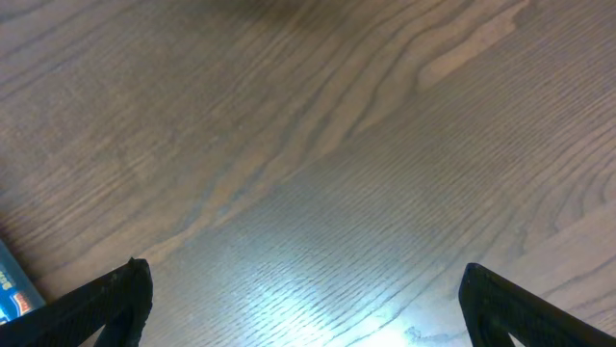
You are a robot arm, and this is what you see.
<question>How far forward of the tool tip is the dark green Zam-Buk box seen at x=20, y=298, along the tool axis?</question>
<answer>The dark green Zam-Buk box: 12.3 cm.</answer>
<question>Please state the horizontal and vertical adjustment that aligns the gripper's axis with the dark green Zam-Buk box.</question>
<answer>24.4 cm left and 13.7 cm down, roughly.</answer>
